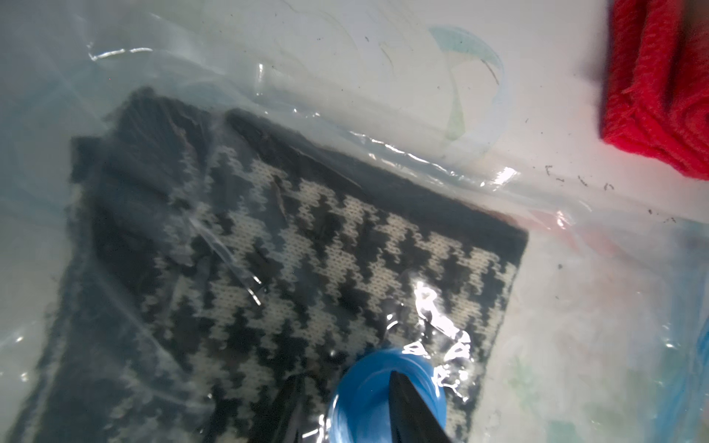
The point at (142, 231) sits 10.9 cm from the camera.
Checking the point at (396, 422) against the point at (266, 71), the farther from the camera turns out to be the point at (266, 71).
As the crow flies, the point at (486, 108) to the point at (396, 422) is 16.8 cm.
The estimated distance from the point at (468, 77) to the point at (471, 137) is 3.5 cm.
